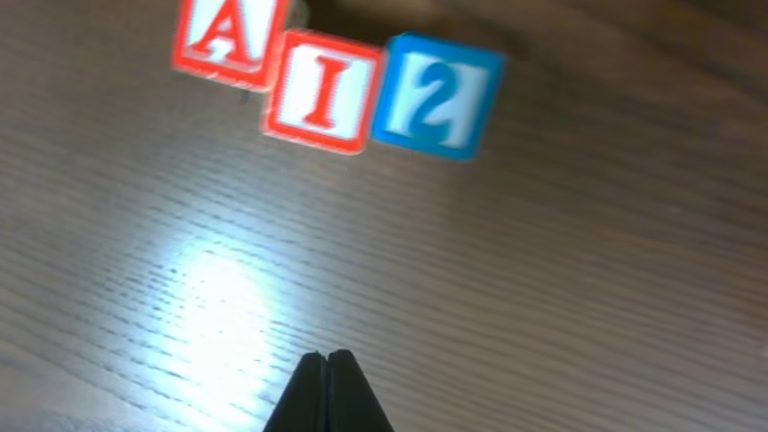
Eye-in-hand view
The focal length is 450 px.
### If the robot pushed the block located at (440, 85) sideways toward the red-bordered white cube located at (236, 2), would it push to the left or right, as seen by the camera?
left

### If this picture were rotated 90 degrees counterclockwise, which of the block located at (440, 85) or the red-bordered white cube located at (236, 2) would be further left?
the red-bordered white cube

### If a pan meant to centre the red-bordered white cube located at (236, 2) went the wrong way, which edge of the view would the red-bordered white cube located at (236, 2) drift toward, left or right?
left

